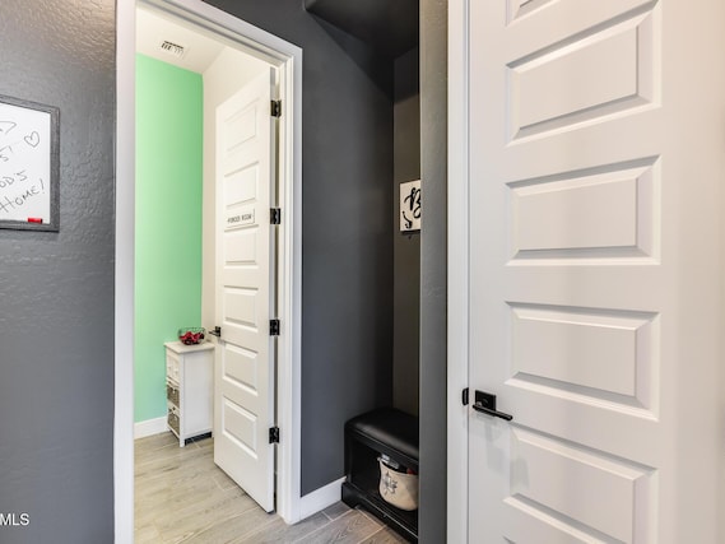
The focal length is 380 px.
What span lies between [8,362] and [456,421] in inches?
58.8

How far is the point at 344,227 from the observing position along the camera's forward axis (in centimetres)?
228

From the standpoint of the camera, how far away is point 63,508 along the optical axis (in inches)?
50.0

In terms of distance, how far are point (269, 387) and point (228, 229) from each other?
3.48ft

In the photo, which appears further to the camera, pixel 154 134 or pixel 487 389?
pixel 154 134

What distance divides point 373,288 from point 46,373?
66.4 inches

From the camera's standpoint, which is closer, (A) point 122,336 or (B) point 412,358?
(A) point 122,336

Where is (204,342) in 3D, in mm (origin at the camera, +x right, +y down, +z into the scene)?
(-1355, 599, 3162)

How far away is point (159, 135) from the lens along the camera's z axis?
3.08 m

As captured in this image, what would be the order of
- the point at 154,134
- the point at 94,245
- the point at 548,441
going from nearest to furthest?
the point at 548,441
the point at 94,245
the point at 154,134

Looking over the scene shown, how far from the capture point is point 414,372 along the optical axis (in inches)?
95.2

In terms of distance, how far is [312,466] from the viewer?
2.12 metres

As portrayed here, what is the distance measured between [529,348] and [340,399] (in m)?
1.41

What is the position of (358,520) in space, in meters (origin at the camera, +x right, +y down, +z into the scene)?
(-0.02, 1.36, 2.06)

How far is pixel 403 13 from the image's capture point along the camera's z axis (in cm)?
212

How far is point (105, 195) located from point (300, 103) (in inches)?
43.8

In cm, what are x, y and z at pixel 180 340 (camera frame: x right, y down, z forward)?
(-156, 59, 314)

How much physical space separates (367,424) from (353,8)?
2.34m

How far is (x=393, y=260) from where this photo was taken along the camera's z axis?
2578mm

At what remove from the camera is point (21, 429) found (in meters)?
1.21

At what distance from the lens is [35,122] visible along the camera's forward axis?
1220mm

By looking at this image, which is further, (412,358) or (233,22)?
(412,358)

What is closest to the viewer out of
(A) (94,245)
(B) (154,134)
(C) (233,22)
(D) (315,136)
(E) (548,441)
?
(E) (548,441)
